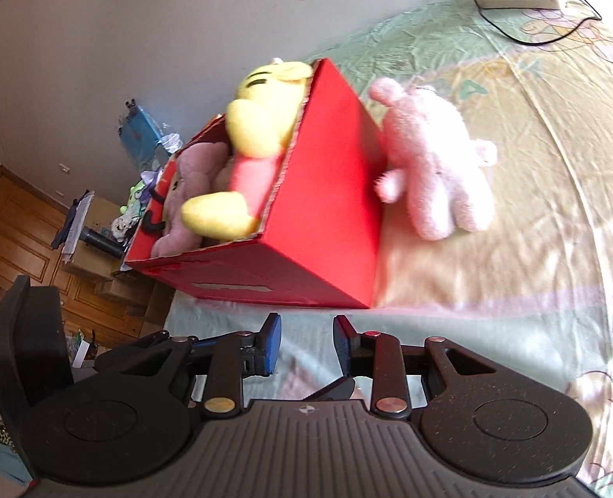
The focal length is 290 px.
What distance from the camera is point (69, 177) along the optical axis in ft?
4.644

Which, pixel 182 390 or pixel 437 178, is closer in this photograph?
pixel 182 390

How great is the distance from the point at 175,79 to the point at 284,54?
360 millimetres

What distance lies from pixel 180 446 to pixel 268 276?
0.168 m

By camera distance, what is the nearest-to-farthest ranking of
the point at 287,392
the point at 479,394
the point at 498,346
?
the point at 479,394
the point at 498,346
the point at 287,392

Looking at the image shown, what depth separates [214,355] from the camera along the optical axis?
79 mm

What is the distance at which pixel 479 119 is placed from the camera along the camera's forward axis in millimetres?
239

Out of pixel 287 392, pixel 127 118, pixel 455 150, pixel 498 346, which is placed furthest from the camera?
pixel 127 118

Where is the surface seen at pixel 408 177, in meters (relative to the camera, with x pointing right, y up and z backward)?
(0.081, 0.056, -0.219)

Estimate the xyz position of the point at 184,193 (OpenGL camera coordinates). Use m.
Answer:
(-0.129, 0.058, -0.286)

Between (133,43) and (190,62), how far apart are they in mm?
208

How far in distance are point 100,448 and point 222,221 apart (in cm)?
14.3

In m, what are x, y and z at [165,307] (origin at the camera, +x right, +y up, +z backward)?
(-0.696, -0.288, -1.308)

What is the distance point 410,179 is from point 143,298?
4.607 feet

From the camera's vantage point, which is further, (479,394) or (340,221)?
(340,221)

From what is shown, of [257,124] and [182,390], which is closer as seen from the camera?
[182,390]

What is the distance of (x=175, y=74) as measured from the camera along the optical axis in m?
0.700

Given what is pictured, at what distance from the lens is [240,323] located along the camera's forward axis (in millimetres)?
327

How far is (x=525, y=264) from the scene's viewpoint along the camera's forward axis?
0.544ft

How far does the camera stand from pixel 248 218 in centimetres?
16.9

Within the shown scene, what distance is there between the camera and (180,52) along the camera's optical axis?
0.623 meters

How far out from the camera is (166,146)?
2.829 ft

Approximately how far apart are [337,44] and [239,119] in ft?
1.783
